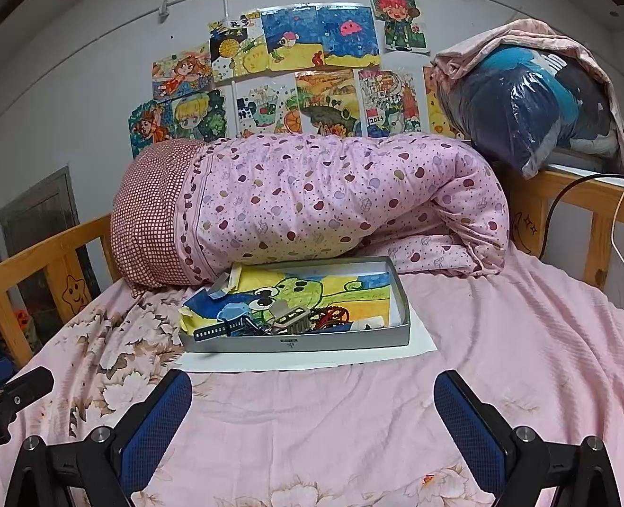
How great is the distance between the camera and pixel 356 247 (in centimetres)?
62.9

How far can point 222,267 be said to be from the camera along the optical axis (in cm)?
60.6

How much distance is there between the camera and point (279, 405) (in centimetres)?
29.6

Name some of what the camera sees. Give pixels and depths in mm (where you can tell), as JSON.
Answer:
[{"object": "jewelry", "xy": [326, 319]}, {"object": "tray", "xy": [294, 344], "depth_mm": 386}]

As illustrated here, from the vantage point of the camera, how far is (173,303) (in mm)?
595

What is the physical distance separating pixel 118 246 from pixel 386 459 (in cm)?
71.4

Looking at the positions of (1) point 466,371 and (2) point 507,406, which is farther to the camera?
(1) point 466,371

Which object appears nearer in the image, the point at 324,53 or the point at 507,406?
the point at 507,406

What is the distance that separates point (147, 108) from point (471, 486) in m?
1.601

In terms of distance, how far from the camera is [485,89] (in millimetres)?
472

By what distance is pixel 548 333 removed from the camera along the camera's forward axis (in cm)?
28.8

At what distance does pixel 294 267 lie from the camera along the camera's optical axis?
61.9 cm

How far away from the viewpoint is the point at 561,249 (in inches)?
16.10

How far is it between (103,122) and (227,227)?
1.242 m

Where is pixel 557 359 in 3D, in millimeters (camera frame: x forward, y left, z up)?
(244, -304, -117)

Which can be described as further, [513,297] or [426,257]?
[426,257]

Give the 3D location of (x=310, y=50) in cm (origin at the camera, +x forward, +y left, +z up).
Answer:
(107.9, 0.8, 91.7)

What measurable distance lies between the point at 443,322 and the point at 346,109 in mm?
1080
